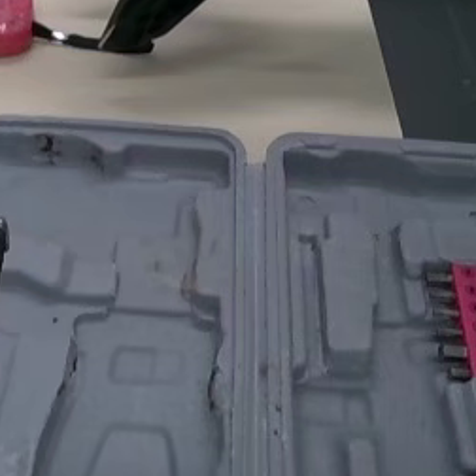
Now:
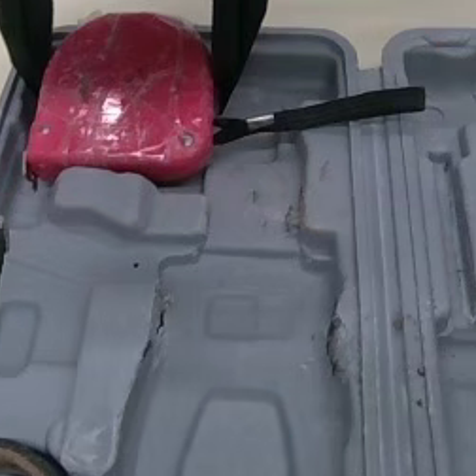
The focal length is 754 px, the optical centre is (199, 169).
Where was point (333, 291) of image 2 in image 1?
[215, 345]
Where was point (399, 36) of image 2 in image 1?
[281, 138]
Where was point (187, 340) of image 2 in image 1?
[95, 384]
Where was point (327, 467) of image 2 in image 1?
out of view
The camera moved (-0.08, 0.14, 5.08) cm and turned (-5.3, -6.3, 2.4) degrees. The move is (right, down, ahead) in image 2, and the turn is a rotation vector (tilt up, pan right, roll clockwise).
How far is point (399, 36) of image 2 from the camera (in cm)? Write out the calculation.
In image 1: (281, 138)
Lens distortion: small
With the camera's turn undone = (281, 138) rotated by (5.3, 6.3, -2.4) degrees = (364, 61)
Disparity in x = 364 - 399 = -35 px
Pixels from centre = 364 - 199 = 165 px
Depth = (focal length * move right - pixels from centre * move ahead) / disparity = (754 * (-0.08) - 165 * 5.08) / (-35) = (-60.32 - 838.2) / (-35) = -898.52 / (-35) = 25.7 cm
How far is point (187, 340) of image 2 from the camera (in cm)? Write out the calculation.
In image 1: (95, 384)
Lens distortion: small
With the camera's turn undone = (95, 384) rotated by (5.3, 6.3, -2.4) degrees = (187, 311)
Disparity in y = 311 - 340 = -29 px
Pixels from centre = 311 - 169 = 142 px
Depth = (focal length * move down - pixels from centre * move ahead) / disparity = (754 * 0.14 - 142 * 5.08) / (-29) = (105.56 - 721.36) / (-29) = -615.8 / (-29) = 21.2 cm
